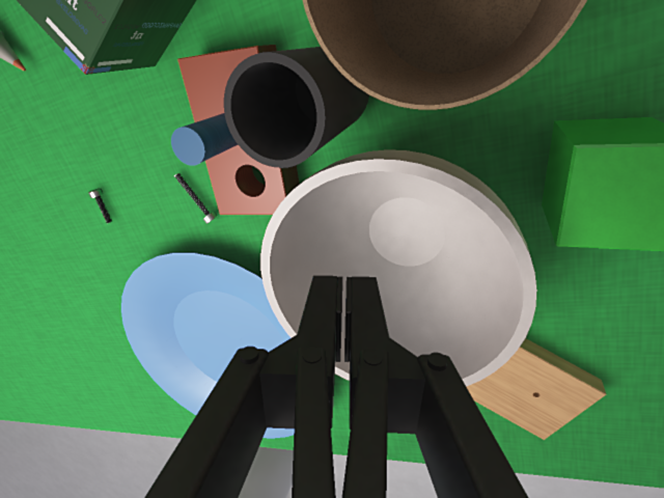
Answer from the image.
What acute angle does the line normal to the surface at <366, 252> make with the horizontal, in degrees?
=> roughly 53°
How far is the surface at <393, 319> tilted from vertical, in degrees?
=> roughly 35°
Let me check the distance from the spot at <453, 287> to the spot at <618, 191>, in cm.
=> roughly 10.0 centimeters
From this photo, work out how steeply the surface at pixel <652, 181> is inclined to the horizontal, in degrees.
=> roughly 0°
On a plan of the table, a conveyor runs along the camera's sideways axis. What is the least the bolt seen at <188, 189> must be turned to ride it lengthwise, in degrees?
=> roughly 53°
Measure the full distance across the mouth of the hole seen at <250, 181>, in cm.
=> roughly 2.0 centimeters
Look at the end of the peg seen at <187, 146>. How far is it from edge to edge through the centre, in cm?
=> roughly 1.8 centimeters
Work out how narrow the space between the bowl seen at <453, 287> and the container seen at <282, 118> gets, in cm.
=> roughly 0.8 centimeters
